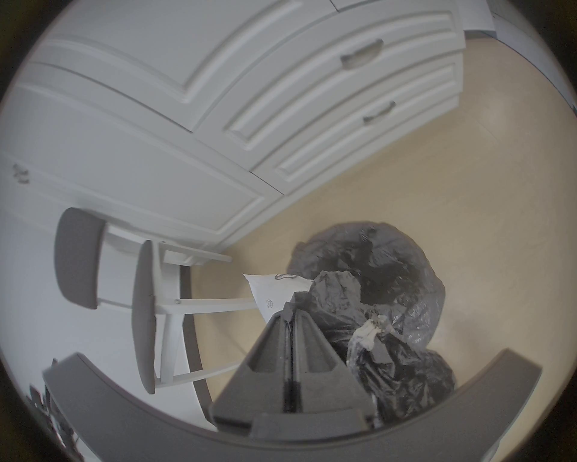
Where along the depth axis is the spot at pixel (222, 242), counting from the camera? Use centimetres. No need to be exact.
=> 76cm.
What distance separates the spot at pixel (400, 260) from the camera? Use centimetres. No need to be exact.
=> 19cm.
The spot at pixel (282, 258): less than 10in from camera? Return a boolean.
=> False
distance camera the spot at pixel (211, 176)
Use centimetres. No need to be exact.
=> 41cm.
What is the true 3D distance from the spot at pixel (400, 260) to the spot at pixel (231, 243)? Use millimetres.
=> 763mm.
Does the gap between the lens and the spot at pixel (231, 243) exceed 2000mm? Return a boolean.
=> False
